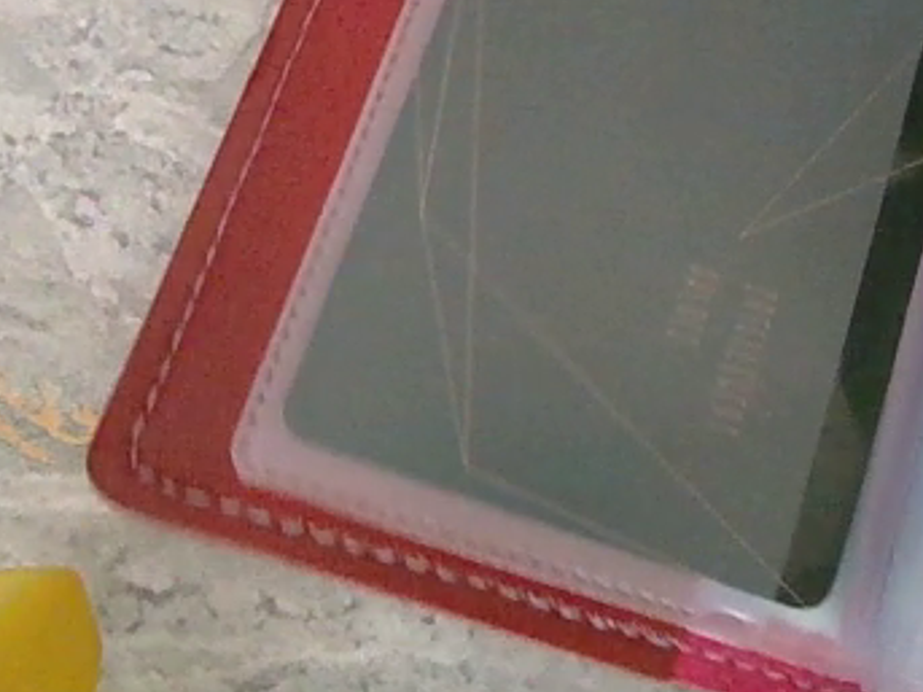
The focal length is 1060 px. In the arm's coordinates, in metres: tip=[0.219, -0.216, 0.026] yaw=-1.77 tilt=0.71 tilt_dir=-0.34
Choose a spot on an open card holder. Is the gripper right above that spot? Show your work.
Open card holder: at (310, 125)
Going straight down, the gripper lands at: (611, 623)
Error right in the picture ~ -0.031 m
Error up in the picture ~ 0.048 m
Picture right, in the arm's axes = (cos(yaw), sin(yaw)) = (cos(-1.77), sin(-1.77)) = (-0.198, -0.980)
Picture up, in the arm's axes = (-sin(yaw), cos(yaw)) = (0.980, -0.198)
Move = error right * picture right + error up * picture up = -0.031 * (-0.198, -0.980) + 0.048 * (0.980, -0.198) = (0.053, 0.021) m
Target = tip + move = (0.219, -0.216) + (0.053, 0.021) = (0.272, -0.195) m
Length of the move = sqrt(0.053**2 + 0.021**2) = 0.057 m
Lined up (within 0.02 m)? 0.057 >= 0.02, so no
